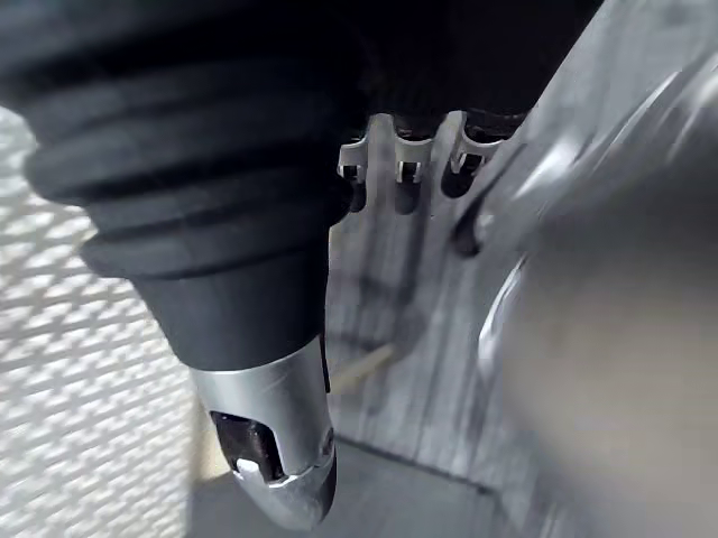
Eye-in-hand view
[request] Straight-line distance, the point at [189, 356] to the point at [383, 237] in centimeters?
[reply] 61.7
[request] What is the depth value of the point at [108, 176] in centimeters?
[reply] 4.8
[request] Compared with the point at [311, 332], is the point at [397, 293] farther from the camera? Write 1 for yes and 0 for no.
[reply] 1
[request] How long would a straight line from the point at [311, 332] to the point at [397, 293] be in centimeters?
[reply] 60.7
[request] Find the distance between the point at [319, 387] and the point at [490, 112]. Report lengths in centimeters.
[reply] 8.1
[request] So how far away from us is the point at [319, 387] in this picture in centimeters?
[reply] 7.4
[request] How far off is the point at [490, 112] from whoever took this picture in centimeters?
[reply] 8.8
